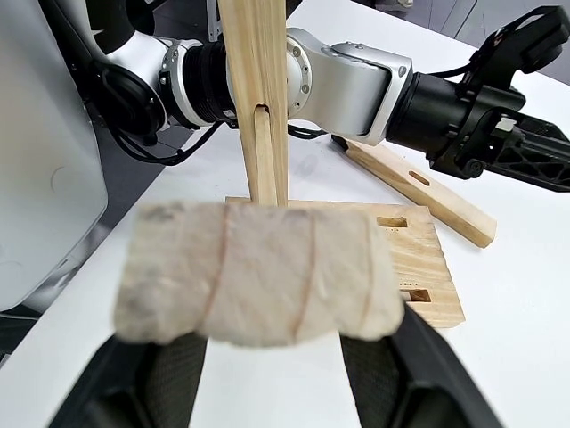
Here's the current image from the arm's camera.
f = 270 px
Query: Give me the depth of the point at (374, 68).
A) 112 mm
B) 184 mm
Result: B
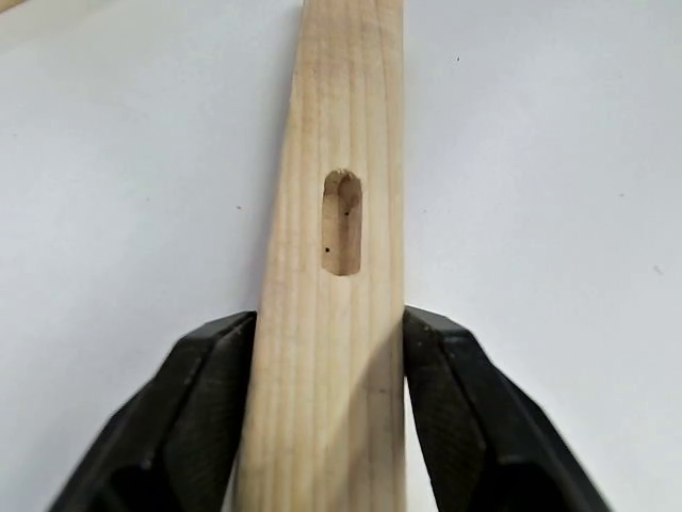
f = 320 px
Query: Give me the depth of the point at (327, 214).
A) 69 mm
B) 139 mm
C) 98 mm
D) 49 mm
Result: C
